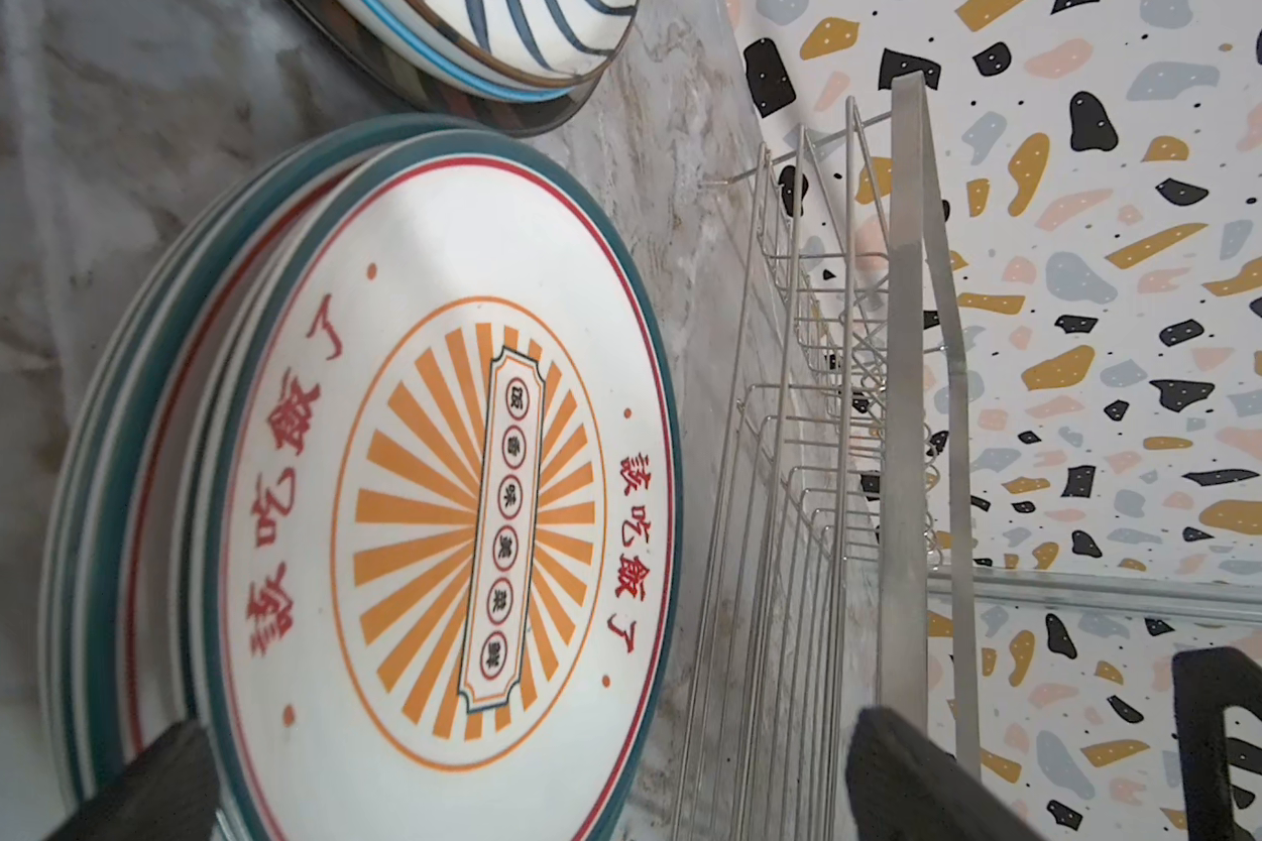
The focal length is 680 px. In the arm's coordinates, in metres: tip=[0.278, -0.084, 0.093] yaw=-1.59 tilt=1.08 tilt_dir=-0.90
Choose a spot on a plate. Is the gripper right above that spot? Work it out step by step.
Plate: at (424, 586)
Going straight down, the gripper lands at: (297, 699)
Gap right in the picture ~ 0.037 m
Gap up in the picture ~ 0.014 m
Picture right, in the arm's axes = (cos(yaw), sin(yaw)) = (cos(-1.59), sin(-1.59)) = (-0.019, -1.000)
Picture up, in the arm's axes = (-sin(yaw), cos(yaw)) = (1.000, -0.019)
Move = gap right * picture right + gap up * picture up = 0.037 * (-0.019, -1.000) + 0.014 * (1.000, -0.019) = (0.013, -0.037) m
New position = tip + move = (0.278, -0.084) + (0.013, -0.037) = (0.291, -0.121) m
Length of the move = sqrt(0.013**2 + (-0.037)**2) = 0.039 m
Lined up (within 0.02 m)? 0.039 >= 0.02, so no
